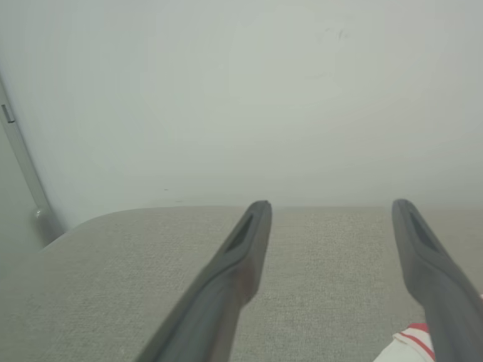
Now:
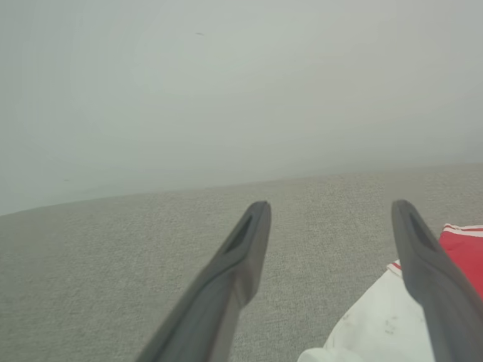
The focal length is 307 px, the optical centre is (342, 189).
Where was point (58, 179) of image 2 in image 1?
[161, 187]
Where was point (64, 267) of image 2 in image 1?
[177, 250]
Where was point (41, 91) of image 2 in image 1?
[163, 118]
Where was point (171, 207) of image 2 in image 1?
hidden
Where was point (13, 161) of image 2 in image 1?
[131, 169]
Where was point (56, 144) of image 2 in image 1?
[166, 159]
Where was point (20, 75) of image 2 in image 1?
[150, 105]
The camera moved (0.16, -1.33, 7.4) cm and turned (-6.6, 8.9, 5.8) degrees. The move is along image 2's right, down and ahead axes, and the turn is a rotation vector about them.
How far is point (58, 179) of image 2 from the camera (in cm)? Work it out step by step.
Match in image 1: (161, 187)
Lens distortion: too large to triangulate
Depth ≈ 50.6 cm
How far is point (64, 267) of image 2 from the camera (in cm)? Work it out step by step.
Match in image 1: (177, 250)
Lens distortion: too large to triangulate
Depth ≈ 25.8 cm
